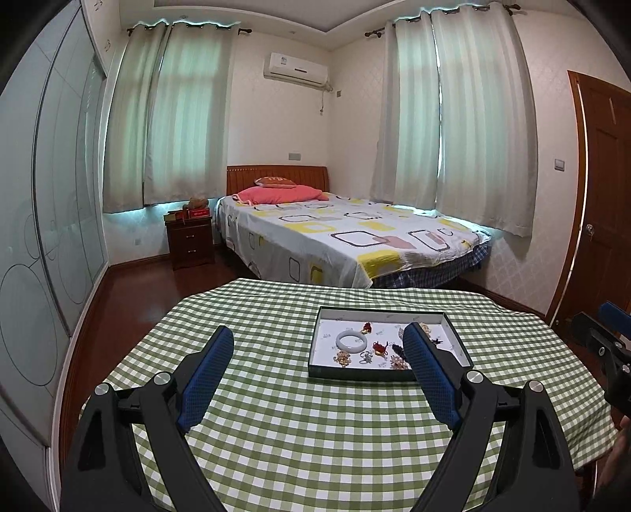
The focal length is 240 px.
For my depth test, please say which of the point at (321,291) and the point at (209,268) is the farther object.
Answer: That's the point at (209,268).
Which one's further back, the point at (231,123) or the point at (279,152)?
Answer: That would be the point at (279,152).
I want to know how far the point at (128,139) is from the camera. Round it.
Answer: Estimated at 155 centimeters.
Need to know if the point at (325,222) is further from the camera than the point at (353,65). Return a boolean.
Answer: false
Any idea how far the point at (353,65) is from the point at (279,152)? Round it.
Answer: Looks like 153 centimeters.
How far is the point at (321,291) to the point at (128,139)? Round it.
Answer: Best guess: 237 centimeters.
